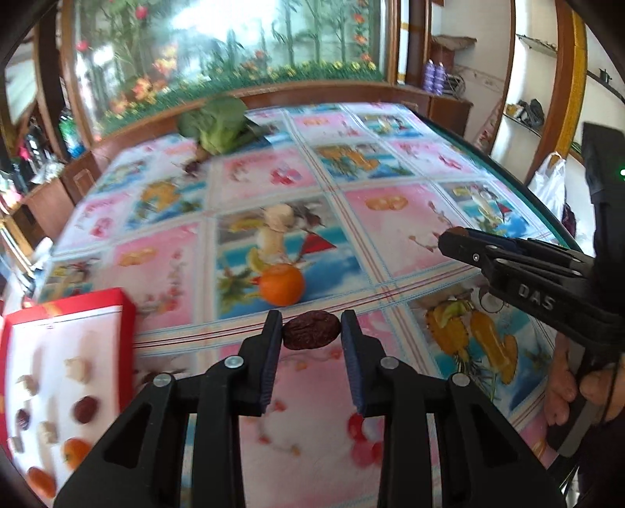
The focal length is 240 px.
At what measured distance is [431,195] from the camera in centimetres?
26.4

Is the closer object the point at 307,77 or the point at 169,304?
the point at 169,304

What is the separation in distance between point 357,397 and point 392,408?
1.5 cm

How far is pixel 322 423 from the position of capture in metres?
0.117

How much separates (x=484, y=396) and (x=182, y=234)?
0.269 m

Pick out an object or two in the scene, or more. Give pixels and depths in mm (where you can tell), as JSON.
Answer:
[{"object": "orange mandarin", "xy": [282, 284], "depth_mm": 159}, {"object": "wrinkled dark red date", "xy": [310, 335], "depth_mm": 116}, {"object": "red box", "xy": [66, 367]}]

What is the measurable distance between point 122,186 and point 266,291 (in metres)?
0.376

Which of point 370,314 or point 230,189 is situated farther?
point 230,189

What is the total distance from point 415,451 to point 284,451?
0.101 meters

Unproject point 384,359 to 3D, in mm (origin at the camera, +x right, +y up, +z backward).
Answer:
(27, -37, -78)

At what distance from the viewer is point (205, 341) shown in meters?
0.154

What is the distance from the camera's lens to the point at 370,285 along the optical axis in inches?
7.21

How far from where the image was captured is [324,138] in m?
0.380

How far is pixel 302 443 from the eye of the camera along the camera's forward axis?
0.109 meters

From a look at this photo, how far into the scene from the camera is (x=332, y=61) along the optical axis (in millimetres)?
973

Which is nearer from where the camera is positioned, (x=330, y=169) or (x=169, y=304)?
(x=169, y=304)

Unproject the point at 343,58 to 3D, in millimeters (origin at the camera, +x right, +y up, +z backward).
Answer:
(184, 1089, -970)

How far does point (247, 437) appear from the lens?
0.110 metres
